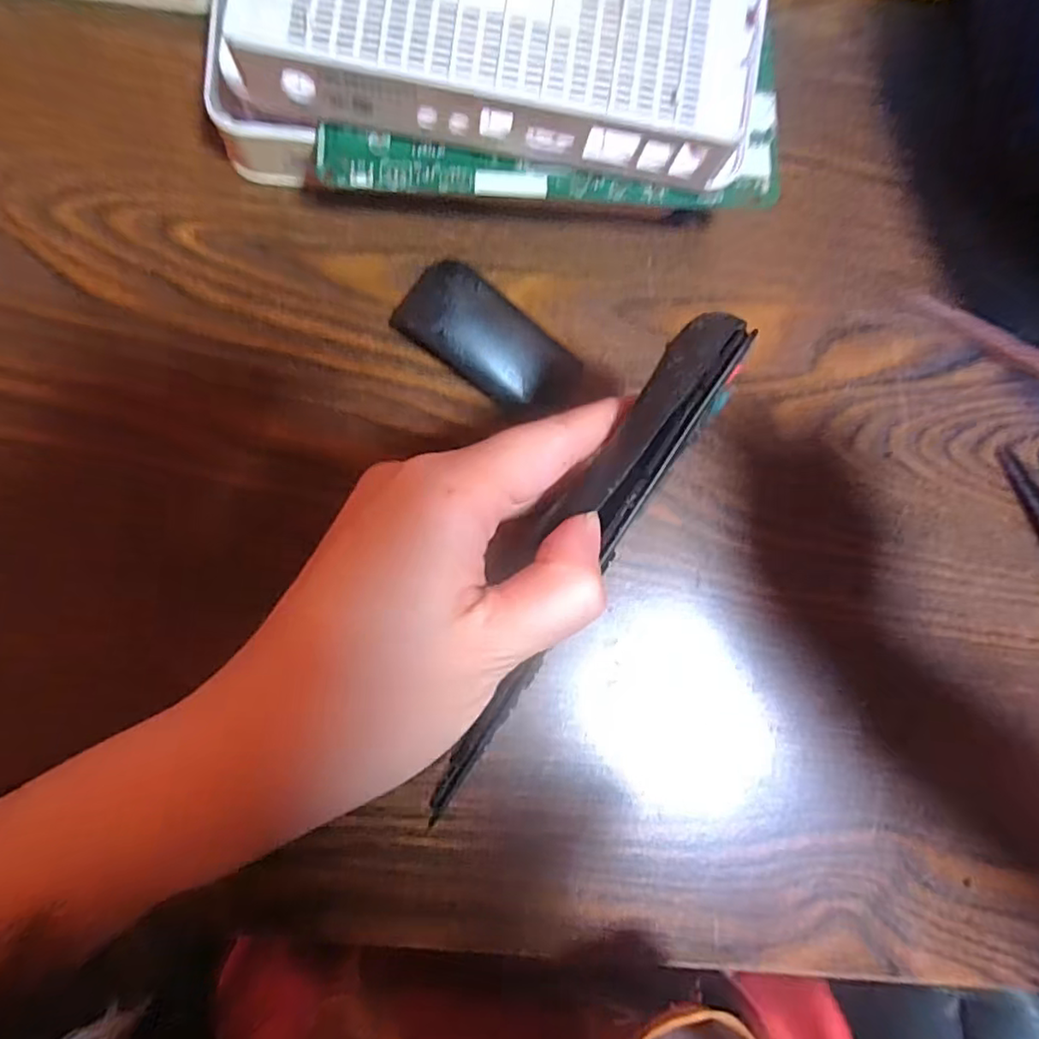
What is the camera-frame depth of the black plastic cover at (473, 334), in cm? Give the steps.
Edge pixels: (413, 283), (567, 397)
Actual span across the view ≈ 7.2 cm
Apparent span = √((567 − 413)² + (397 − 283)²) = 192 px
Focal length ≈ 620 px
Depth = focal length × actual span / apparent span = 620 × 7.2 / 192 = 23.2 cm
